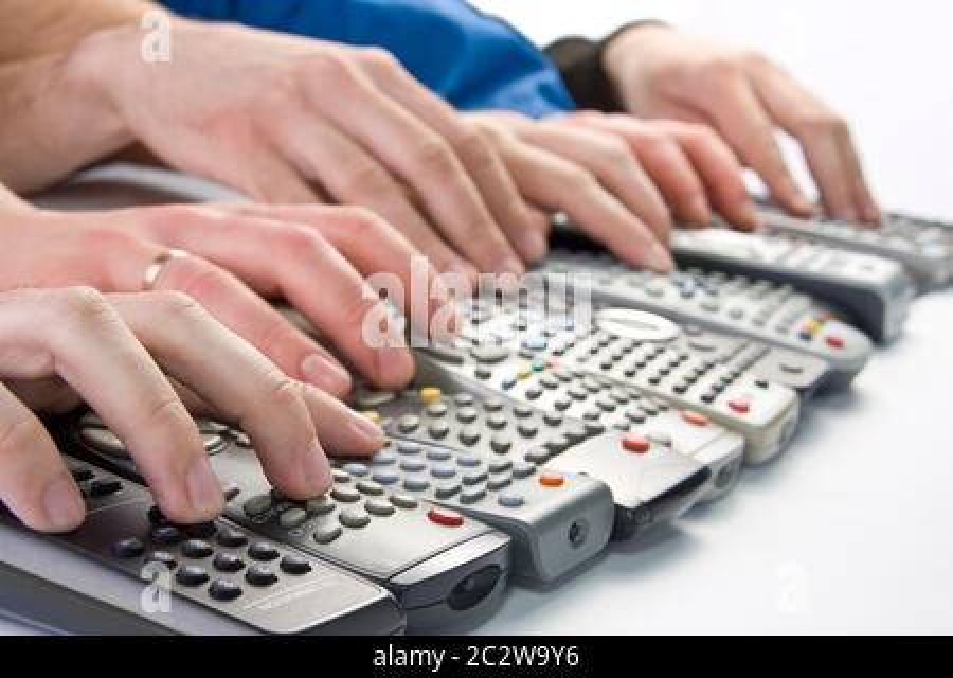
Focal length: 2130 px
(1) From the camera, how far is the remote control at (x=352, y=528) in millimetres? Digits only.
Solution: 587
